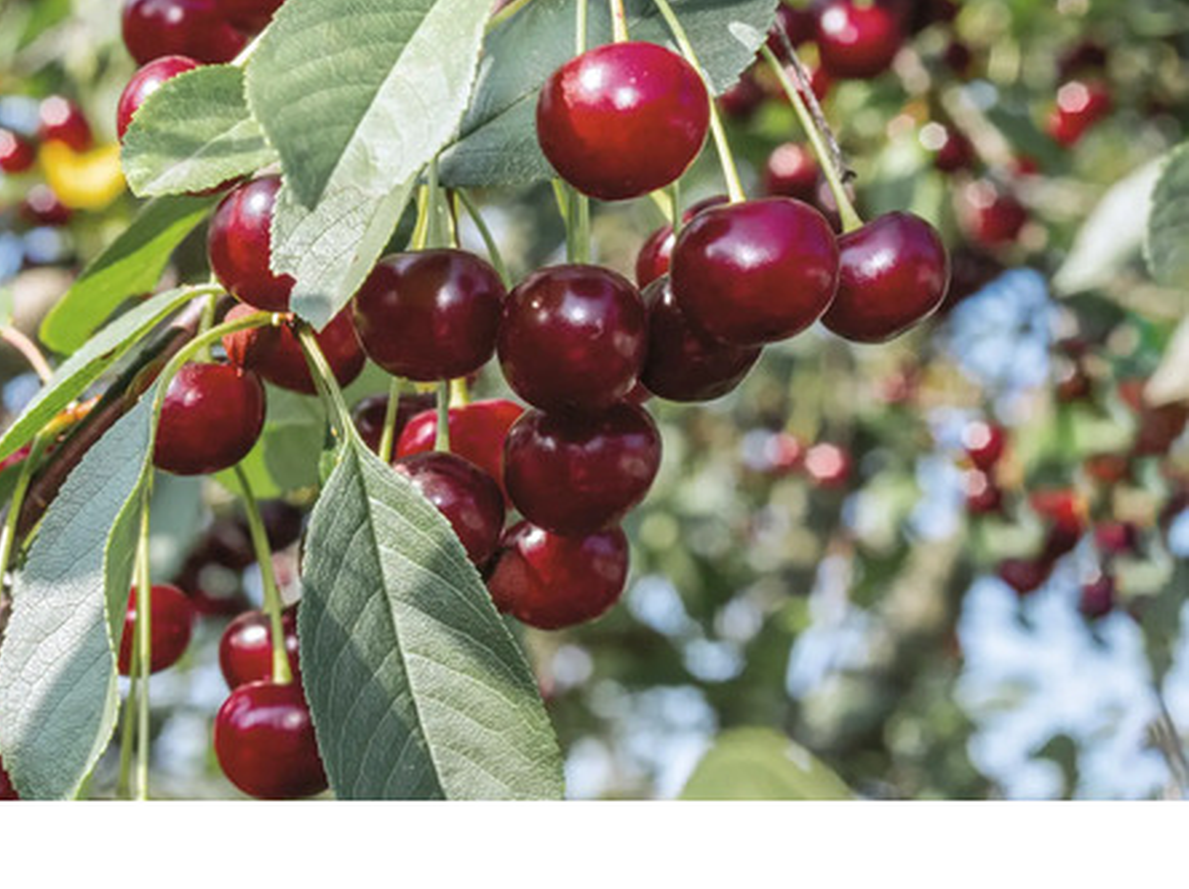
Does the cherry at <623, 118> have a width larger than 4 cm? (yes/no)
No
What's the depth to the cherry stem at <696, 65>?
30.2 cm
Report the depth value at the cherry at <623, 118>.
28.5 cm
